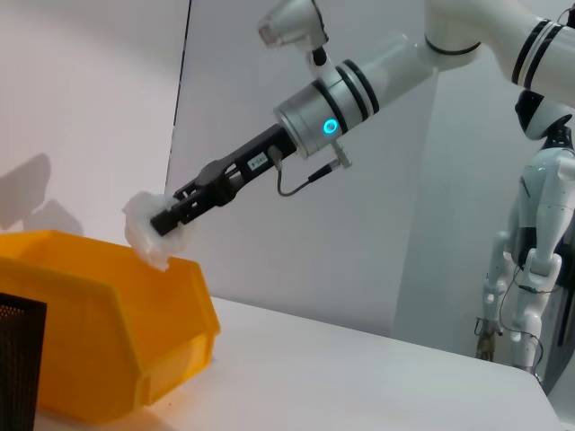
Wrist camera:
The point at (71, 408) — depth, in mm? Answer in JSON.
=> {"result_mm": 438}
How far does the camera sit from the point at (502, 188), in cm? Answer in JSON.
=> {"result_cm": 241.3}
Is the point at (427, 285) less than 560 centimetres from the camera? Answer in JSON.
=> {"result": true}
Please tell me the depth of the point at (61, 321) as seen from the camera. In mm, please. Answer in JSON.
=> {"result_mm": 429}
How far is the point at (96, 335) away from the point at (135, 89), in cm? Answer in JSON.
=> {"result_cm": 43.4}
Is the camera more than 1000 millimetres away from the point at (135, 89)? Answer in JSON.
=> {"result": false}
